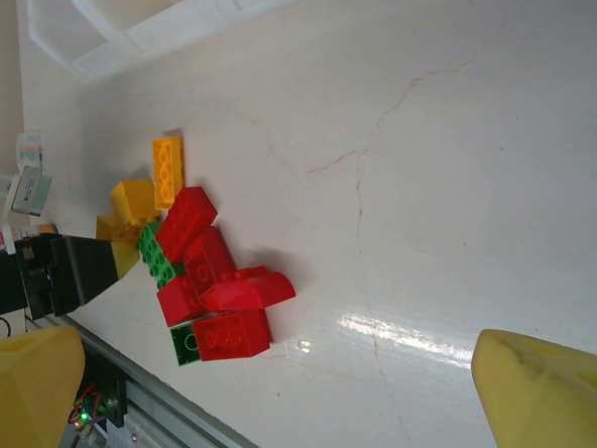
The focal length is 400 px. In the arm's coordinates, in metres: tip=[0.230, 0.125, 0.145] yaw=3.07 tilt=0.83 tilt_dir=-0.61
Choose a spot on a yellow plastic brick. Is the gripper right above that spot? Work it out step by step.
Yellow plastic brick: pixel (167, 149)
Where the gripper would land: (466, 259)
Gap right in the picture ≈ -0.247 m
Gap up in the picture ≈ 0.061 m
Picture right, in the arm's axes = (cos(yaw), sin(yaw)) = (cos(3.07), sin(3.07)) = (-0.997, 0.072)
Picture up, in the arm's axes = (-sin(yaw), cos(yaw)) = (-0.072, -0.997)
Move = gap right × picture right + gap up × picture up = -0.247 × (-0.997, 0.072) + 0.061 × (-0.072, -0.997) = (0.242, -0.079) m
Goal = tip + move = (0.230, 0.125) + (0.242, -0.079) = (0.472, 0.046) m
Distance to move = √(0.242² + (-0.079)²) = 0.255 m
Lined up (within 0.02 m)? 0.255 ≥ 0.02, so no
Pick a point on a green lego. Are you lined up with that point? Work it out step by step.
Green lego: pixel (184, 337)
Where the gripper would land: (466, 259)
Gap right in the picture ≈ -0.212 m
Gap up in the picture ≈ -0.095 m
Picture right, in the arm's axes = (cos(yaw), sin(yaw)) = (cos(3.07), sin(3.07)) = (-0.997, 0.072)
Picture up, in the arm's axes = (-sin(yaw), cos(yaw)) = (-0.072, -0.997)
Move = gap right × picture right + gap up × picture up = -0.212 × (-0.997, 0.072) + (-0.095) × (-0.072, -0.997) = (0.218, 0.079) m
Goal = tip + move = (0.230, 0.125) + (0.218, 0.079) = (0.448, 0.204) m
Distance to move = √(0.218² + 0.079²) = 0.232 m
Lined up (within 0.02 m)? 0.232 ≥ 0.02, so no
